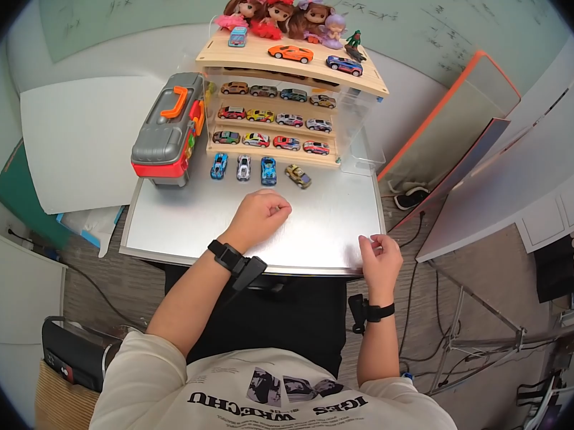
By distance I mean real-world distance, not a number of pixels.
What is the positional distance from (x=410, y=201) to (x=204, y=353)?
4.945 ft

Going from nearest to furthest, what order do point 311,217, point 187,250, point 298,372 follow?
point 298,372, point 187,250, point 311,217

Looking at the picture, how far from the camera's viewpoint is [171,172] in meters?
0.35

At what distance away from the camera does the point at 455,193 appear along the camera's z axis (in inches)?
58.95

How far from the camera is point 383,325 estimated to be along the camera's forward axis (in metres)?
0.37

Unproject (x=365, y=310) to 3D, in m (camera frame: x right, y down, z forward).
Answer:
(0.163, 0.200, 0.407)

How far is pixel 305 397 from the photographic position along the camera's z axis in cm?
25.1

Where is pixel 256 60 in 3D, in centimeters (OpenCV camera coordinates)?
(-4.7, -24.0, 27.9)

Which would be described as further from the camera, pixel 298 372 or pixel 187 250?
pixel 187 250

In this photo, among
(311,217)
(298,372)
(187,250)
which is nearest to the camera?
(298,372)

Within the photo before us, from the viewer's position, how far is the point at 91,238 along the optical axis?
93.2cm

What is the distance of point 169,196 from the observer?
0.43m

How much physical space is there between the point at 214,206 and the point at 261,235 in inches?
5.31

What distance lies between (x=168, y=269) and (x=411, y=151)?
1183 mm

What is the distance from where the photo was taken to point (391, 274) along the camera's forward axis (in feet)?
1.27

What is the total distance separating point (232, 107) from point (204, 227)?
279 millimetres

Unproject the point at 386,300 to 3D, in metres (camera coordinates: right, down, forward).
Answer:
(0.197, 0.171, 0.383)

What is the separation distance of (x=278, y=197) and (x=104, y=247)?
119.2cm

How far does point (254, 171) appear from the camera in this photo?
48.8 centimetres

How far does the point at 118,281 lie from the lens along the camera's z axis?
896 millimetres

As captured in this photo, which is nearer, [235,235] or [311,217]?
[235,235]

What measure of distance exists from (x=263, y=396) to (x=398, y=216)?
1439mm

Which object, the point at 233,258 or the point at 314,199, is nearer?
the point at 233,258
